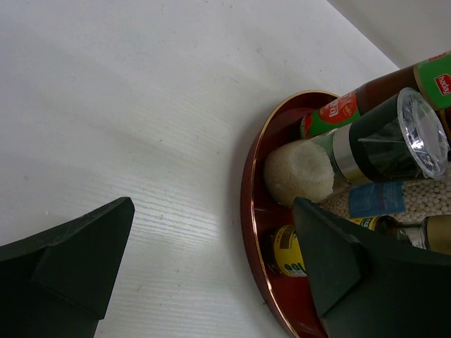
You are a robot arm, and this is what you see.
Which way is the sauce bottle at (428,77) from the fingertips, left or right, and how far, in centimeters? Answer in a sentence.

Seen from the wrist camera, the sauce bottle at (428,77) is offset from the fingertips by 15.8 centimeters to the right.

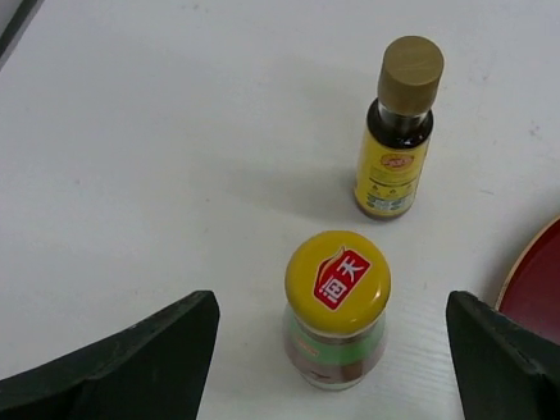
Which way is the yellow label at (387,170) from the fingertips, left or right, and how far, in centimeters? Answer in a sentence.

Seen from the wrist camera, the yellow label at (387,170) is offset from the fingertips by 2.9 centimeters to the right.

